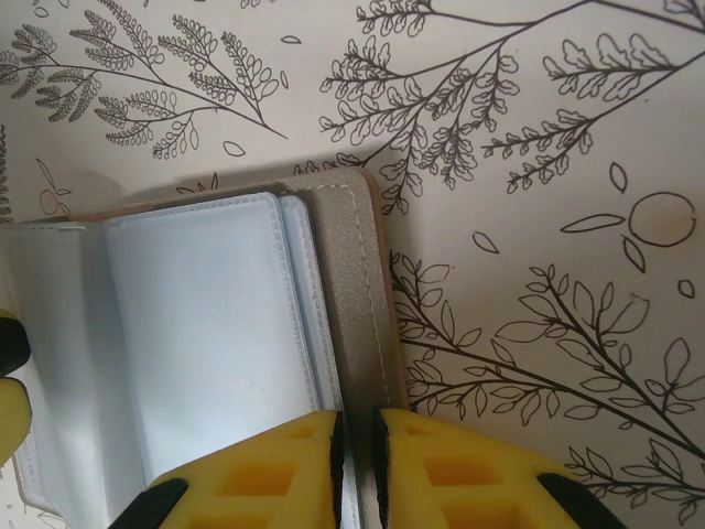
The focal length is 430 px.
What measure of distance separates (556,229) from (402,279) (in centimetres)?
3.0

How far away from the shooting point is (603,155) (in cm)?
7.0

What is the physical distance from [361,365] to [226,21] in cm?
8.2

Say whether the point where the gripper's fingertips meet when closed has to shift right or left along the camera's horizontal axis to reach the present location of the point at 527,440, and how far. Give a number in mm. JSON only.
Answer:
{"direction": "right", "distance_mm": 32}

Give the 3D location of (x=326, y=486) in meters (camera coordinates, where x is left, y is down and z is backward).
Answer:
(0.005, 0.034, -0.066)

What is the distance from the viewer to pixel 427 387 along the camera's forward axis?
9.0 centimetres

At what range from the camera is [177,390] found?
0.112 m

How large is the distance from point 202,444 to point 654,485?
10.1 centimetres

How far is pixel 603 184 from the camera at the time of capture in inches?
2.79

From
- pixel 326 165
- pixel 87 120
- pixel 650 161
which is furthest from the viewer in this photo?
pixel 87 120

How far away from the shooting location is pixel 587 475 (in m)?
0.079

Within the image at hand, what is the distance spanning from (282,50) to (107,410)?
109 mm

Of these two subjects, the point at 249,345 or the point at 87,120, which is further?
the point at 87,120

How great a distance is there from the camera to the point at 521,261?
7.8cm

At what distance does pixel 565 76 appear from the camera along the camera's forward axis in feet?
0.232

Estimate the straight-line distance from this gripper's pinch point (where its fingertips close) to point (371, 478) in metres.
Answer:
0.012

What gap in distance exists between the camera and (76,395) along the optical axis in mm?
127

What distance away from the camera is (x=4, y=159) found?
0.458ft

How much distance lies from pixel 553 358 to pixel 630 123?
0.137 ft

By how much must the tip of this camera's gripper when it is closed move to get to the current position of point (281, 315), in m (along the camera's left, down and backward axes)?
(0.017, -0.024, 0.000)

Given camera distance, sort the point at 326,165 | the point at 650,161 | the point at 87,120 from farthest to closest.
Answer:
the point at 87,120, the point at 326,165, the point at 650,161

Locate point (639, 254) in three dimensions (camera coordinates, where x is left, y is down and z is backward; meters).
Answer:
(-0.047, -0.002, -0.070)

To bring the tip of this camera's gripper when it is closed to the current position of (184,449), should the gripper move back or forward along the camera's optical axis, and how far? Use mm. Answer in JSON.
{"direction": "forward", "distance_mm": 23}

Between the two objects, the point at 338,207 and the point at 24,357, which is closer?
the point at 338,207

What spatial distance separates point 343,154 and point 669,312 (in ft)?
0.214

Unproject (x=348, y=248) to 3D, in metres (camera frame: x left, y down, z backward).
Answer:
(0.001, -0.003, -0.086)

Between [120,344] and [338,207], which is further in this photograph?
[120,344]
